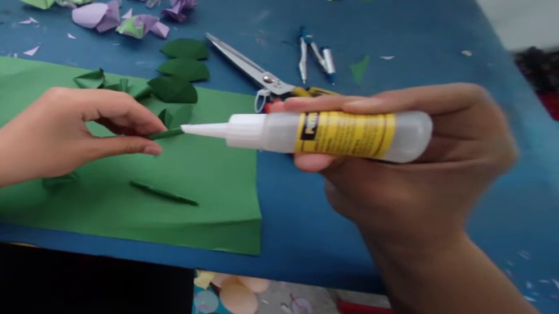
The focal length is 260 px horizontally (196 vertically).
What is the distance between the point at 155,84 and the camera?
0.24 meters

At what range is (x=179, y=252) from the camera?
0.21 metres

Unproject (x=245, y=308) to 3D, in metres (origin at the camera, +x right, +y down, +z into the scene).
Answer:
(-0.092, 0.646, 0.949)

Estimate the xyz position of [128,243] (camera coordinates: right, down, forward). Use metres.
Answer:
(-0.102, 0.093, 0.186)

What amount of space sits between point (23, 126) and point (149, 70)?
0.19 meters

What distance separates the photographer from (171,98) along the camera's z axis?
0.837ft

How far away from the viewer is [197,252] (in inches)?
8.56

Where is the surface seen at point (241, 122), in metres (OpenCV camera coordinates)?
(-0.016, -0.023, 0.149)

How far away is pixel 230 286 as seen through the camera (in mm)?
938

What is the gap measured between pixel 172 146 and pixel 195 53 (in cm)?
14.8

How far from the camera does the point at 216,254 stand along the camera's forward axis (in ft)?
0.74

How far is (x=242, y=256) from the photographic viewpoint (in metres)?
0.24

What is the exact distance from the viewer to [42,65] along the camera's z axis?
0.618 feet

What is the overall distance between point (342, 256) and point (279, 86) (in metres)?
0.22

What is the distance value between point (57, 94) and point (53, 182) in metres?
0.11

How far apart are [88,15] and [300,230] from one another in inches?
13.86

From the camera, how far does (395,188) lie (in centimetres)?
17.4
